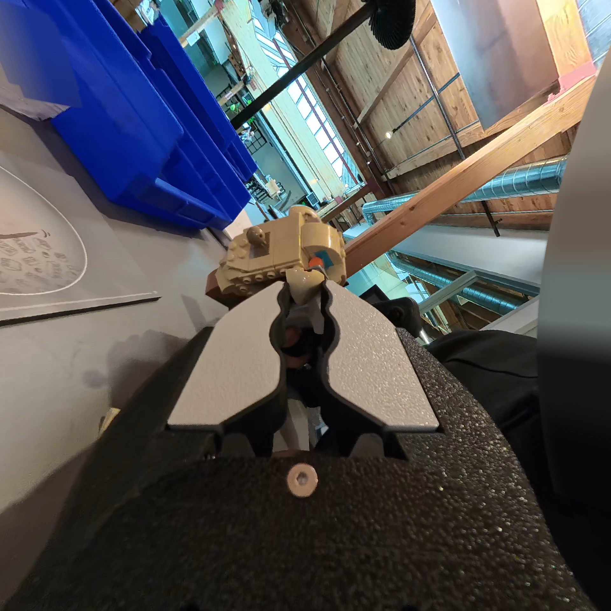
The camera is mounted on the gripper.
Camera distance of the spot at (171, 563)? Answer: 3.9 centimetres.
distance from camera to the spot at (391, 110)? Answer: 444.9 centimetres.
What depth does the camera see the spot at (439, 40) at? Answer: 291.4 centimetres.
